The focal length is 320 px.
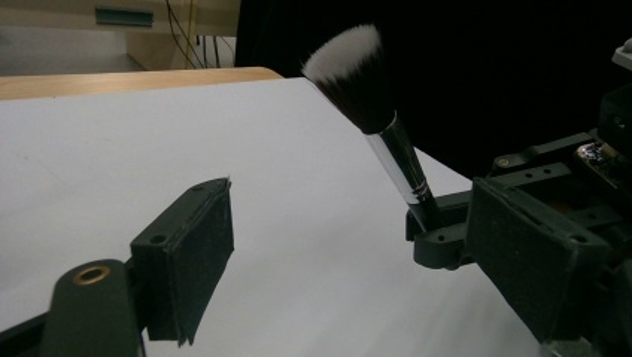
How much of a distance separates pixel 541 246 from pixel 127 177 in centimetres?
30.1

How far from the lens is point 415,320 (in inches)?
9.99

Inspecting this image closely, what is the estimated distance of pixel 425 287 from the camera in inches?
11.21

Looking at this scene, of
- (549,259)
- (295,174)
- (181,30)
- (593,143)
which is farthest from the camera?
(181,30)

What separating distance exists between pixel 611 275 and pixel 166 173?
0.311 meters

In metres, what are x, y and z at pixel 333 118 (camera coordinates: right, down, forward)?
(0.026, -0.096, 0.515)

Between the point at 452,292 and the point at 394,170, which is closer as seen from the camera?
the point at 394,170

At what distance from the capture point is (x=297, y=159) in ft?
1.273

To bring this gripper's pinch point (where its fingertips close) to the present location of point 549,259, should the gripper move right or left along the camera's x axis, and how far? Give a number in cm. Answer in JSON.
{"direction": "right", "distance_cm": 3.9}

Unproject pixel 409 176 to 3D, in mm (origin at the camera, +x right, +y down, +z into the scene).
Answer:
(36, -1, 128)

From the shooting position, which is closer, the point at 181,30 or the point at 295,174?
the point at 295,174

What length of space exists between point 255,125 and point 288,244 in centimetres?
20.1

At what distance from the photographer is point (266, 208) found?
0.303 meters

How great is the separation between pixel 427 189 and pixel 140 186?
243 millimetres

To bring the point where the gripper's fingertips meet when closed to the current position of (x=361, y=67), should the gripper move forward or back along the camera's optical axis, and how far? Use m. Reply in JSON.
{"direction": "back", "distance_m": 0.019}

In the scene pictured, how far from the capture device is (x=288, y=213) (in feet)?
1.007

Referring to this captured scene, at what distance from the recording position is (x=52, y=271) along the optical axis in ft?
0.654

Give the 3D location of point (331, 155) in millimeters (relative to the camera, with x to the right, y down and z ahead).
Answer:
(19, -30, 421)

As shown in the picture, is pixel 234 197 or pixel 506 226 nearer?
pixel 506 226

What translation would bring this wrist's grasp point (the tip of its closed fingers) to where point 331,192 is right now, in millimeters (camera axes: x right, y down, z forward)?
(7, 8, 242)

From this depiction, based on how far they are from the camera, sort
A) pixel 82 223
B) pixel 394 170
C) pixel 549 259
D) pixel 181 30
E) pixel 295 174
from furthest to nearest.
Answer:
pixel 181 30 → pixel 295 174 → pixel 82 223 → pixel 394 170 → pixel 549 259

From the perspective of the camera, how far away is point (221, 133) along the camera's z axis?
38.3cm

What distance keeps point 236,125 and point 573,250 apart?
386 mm

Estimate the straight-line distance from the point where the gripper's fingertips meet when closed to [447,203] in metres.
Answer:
0.084

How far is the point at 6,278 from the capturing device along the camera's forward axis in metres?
0.189

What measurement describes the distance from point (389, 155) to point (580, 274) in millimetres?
68

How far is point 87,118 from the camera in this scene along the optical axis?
329 mm
